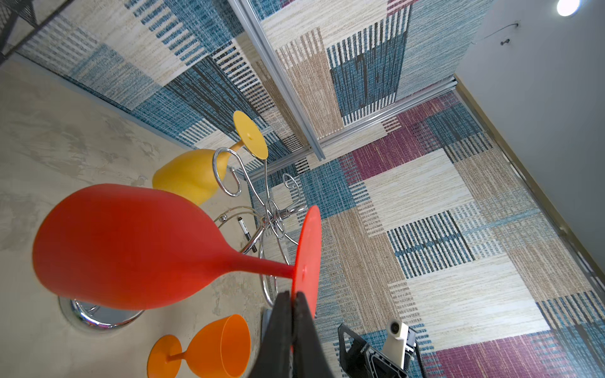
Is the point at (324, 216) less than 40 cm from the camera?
No.

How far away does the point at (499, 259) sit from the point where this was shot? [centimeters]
Around 64.8 cm.

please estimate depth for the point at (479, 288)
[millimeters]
Around 651 mm.

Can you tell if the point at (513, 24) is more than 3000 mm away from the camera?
No.

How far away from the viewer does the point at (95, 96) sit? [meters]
Around 0.473 m.

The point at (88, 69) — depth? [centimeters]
Around 43.3 cm.

